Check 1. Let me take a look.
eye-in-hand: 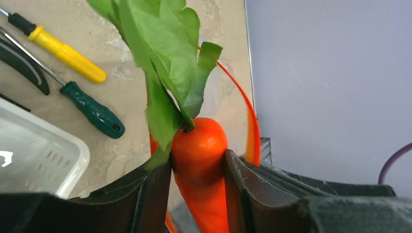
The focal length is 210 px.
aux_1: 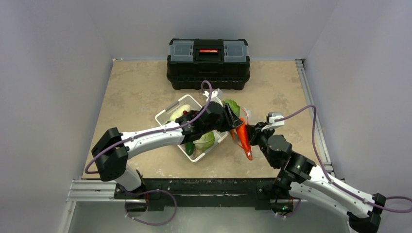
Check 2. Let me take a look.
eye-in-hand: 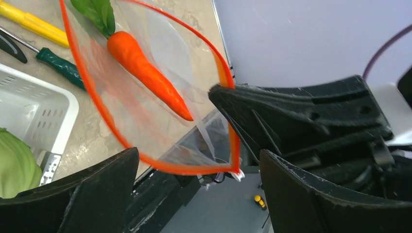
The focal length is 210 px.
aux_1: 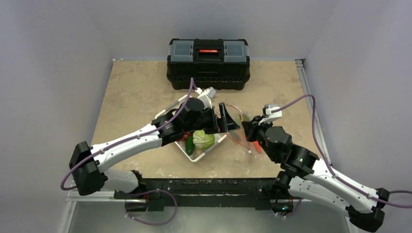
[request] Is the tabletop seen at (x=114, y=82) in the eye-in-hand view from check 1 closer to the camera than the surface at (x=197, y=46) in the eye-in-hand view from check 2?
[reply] yes
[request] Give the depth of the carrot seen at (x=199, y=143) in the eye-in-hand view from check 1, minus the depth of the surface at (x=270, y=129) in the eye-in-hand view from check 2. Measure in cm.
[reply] -5.2
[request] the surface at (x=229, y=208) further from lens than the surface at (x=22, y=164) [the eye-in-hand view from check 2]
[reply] yes
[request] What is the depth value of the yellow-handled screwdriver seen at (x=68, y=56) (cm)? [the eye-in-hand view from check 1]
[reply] 22.8
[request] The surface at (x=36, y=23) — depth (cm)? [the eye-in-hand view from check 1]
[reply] 21.8
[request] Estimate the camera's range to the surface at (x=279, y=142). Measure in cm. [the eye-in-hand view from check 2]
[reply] 18.3
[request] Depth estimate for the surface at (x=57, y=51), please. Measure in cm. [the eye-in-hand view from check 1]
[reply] 22.2
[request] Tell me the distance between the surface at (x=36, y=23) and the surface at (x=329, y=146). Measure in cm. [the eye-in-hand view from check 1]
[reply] 62.2
